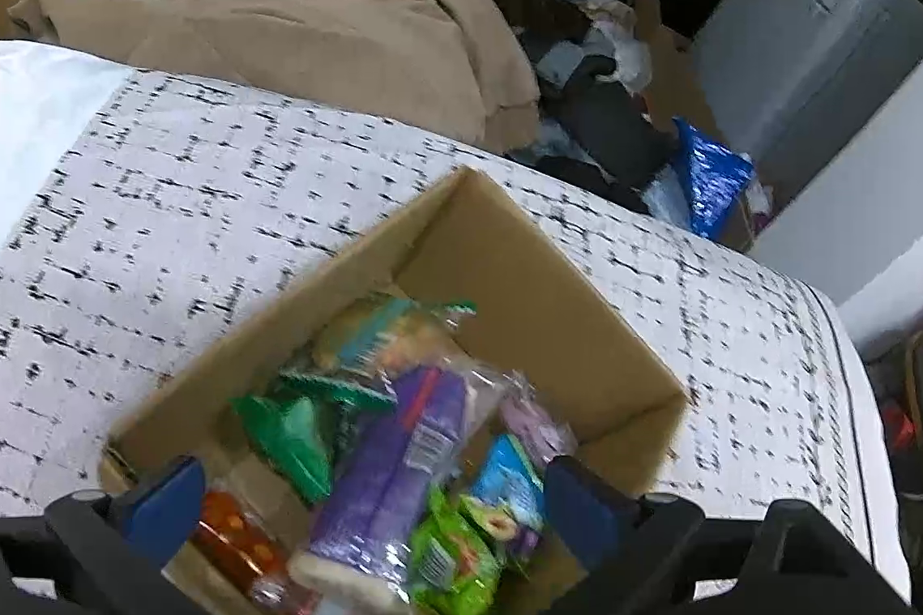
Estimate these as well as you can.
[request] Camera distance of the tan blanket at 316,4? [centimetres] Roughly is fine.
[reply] ~56 cm
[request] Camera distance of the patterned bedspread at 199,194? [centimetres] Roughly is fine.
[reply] ~34 cm
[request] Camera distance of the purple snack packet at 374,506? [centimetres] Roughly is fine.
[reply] ~22 cm
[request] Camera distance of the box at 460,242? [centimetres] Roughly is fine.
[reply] ~29 cm
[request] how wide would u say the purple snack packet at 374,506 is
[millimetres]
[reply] ~34 mm
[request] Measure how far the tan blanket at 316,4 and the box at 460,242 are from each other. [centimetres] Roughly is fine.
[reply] ~41 cm
